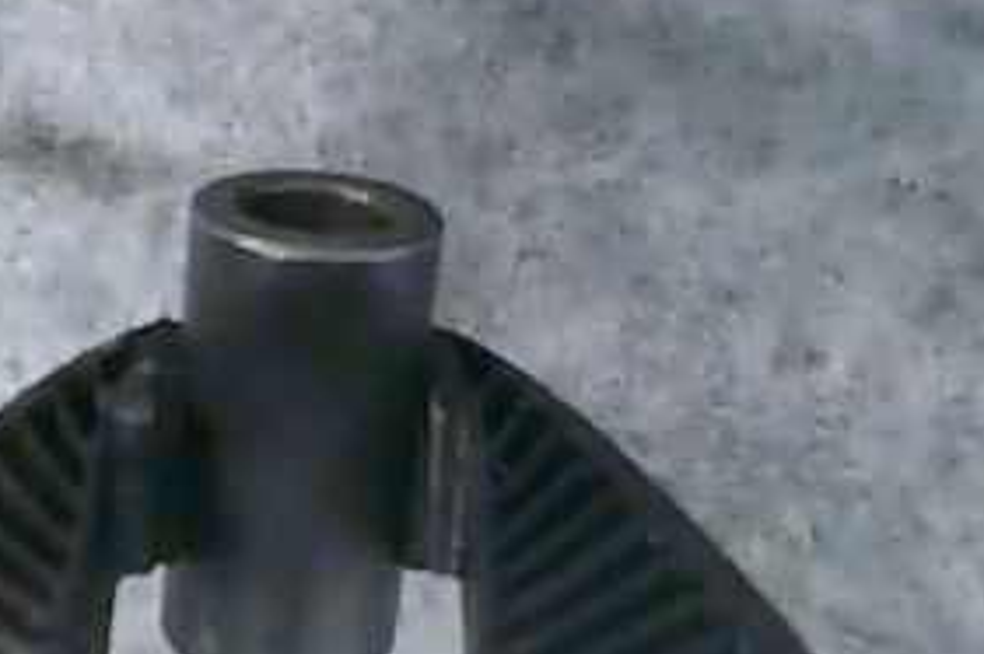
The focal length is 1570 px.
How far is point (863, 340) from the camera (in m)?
0.156
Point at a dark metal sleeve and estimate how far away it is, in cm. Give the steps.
Position in the image: (309, 264)
Endpoints: (186, 423), (417, 440)
Span in the image = √((417 - 186)² + (440 - 423)²) = 232 px
Physical span ≈ 1.8 cm
Distance from the camera = focal length × physical span / span in the image = 1570 × 1.8 / 232 = 12.2 cm
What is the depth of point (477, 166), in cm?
15.4
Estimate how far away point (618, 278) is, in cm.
15.5
